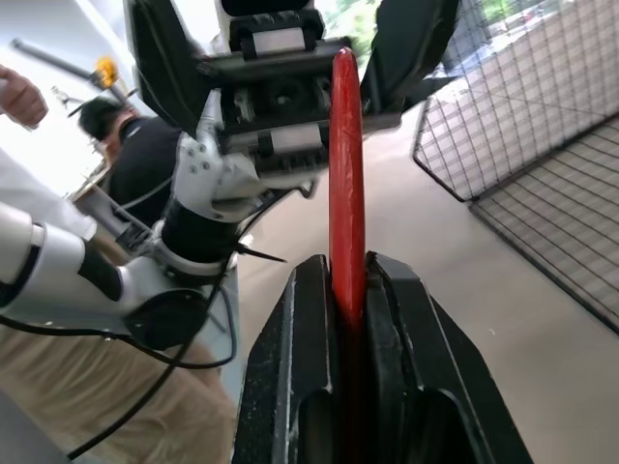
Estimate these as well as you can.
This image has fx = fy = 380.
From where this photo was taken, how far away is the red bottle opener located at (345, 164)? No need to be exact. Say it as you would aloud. eighty-four millimetres
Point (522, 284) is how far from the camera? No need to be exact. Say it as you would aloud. two hundred fifty-eight millimetres
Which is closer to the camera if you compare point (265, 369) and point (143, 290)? point (265, 369)
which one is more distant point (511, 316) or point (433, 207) point (433, 207)
